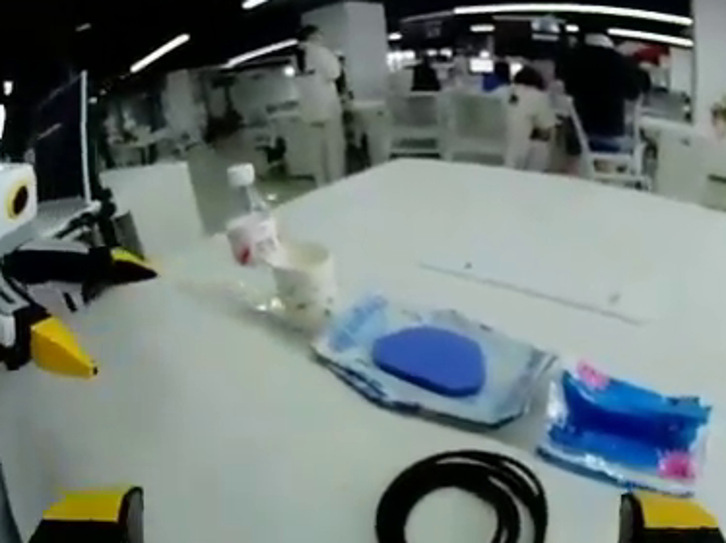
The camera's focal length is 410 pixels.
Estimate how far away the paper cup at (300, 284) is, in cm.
42.4
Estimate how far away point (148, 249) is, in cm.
186.6
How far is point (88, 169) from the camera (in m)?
0.544
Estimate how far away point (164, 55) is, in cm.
431.0
